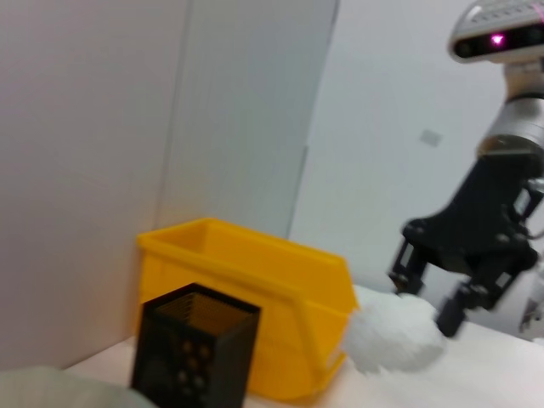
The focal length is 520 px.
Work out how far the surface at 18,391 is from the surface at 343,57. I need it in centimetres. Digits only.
69.8
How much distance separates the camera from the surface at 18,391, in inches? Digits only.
14.7
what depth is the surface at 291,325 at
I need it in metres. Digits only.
0.472
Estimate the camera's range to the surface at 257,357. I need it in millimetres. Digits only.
496
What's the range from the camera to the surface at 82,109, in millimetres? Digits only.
427
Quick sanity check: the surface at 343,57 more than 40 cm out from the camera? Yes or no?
yes
